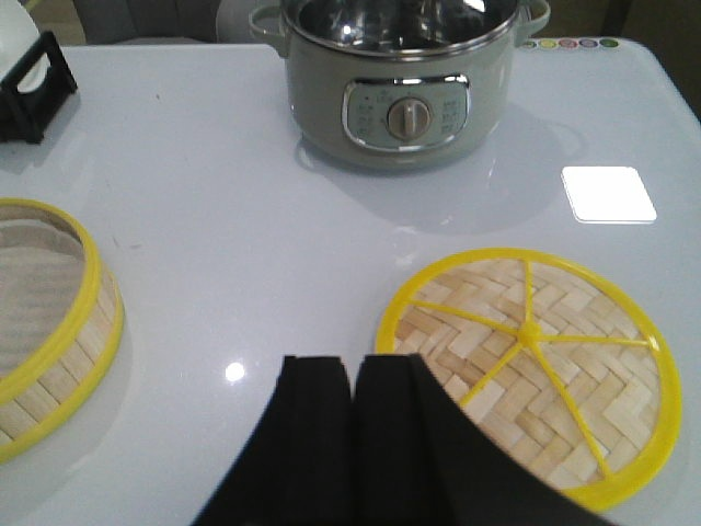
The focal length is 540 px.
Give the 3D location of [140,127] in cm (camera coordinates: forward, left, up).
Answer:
(66.1, 25.2, 14.9)

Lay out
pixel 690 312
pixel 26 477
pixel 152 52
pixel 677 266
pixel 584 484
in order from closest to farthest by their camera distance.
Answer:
1. pixel 584 484
2. pixel 26 477
3. pixel 690 312
4. pixel 677 266
5. pixel 152 52

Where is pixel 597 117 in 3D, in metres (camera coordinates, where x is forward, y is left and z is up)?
(0.643, -0.296, 0.156)

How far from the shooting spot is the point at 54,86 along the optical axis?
680mm

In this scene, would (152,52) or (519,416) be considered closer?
(519,416)

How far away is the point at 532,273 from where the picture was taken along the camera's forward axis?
1.498 ft

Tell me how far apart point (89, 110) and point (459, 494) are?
2.409ft

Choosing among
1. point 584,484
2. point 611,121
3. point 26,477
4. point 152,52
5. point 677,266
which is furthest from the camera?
point 152,52

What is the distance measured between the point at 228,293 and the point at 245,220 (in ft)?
0.304

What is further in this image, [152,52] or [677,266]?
[152,52]

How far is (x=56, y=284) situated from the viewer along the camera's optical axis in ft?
1.492

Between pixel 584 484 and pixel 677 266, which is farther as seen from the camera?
pixel 677 266

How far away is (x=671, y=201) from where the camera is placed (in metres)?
0.545

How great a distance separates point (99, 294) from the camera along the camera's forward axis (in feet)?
1.393

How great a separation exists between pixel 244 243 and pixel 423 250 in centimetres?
17.2

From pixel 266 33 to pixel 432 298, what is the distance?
12.43 inches

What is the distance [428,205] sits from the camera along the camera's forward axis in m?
0.552

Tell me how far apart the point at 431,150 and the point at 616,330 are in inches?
9.27

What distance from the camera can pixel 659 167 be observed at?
1.904 feet

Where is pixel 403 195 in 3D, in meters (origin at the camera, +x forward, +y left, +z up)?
(0.563, -0.059, 0.057)

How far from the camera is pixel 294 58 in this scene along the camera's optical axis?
537mm

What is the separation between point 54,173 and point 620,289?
1.923 ft

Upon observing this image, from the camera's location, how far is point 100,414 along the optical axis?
409 mm
